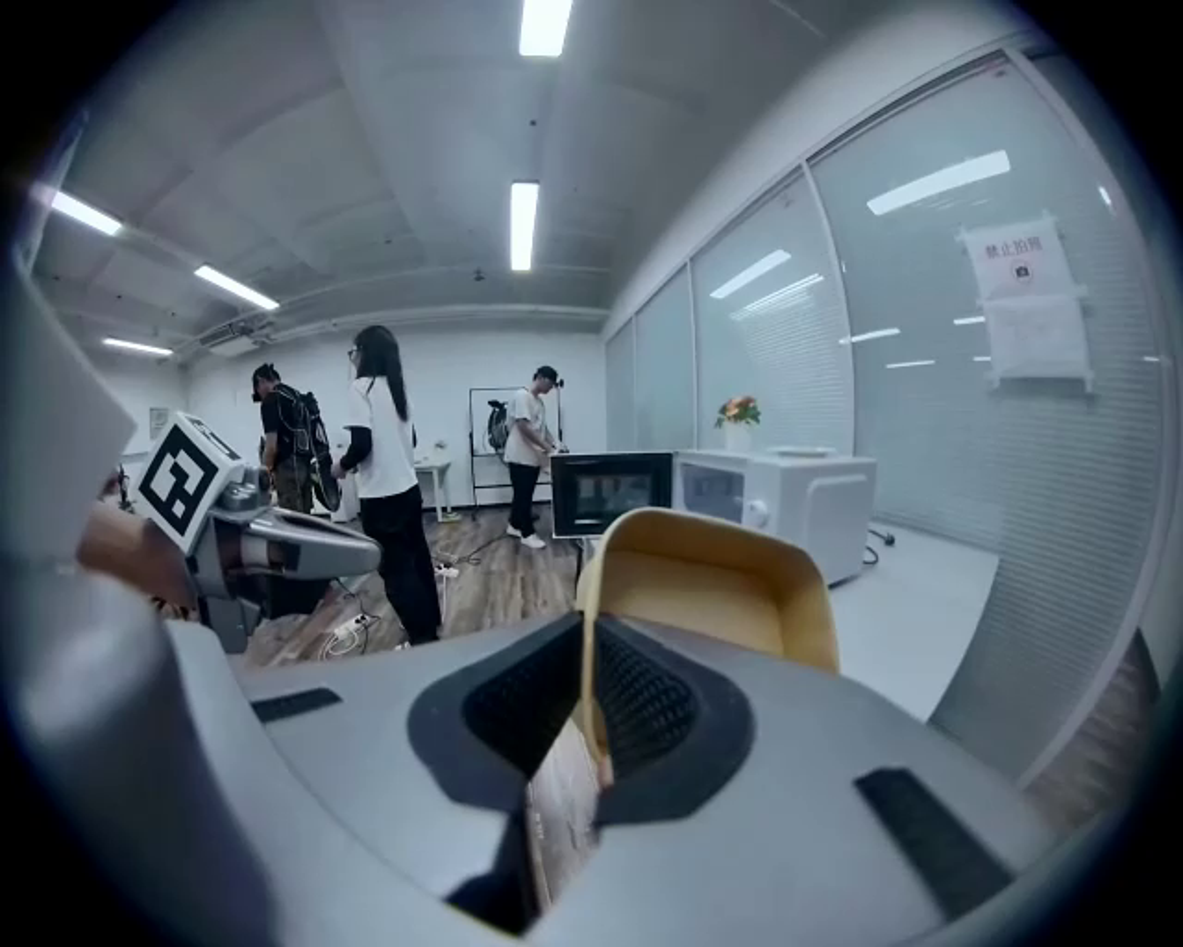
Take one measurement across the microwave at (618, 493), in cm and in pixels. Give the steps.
True size ≈ 34.1 cm
Edges: (553, 496), (671, 492)
Size in pixels = sqrt((671 - 553)^2 + (496 - 492)^2) = 118 px
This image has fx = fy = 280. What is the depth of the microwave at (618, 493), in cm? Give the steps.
Depth = focal length * true size / size in pixels = 280 * 34.1 / 118 = 80.9 cm
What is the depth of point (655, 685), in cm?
6.9
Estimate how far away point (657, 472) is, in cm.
78.7
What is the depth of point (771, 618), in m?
0.163
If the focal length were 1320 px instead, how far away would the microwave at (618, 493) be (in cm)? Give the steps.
Depth = focal length * true size / size in pixels = 1320 * 34.1 / 118 = 381.5 cm
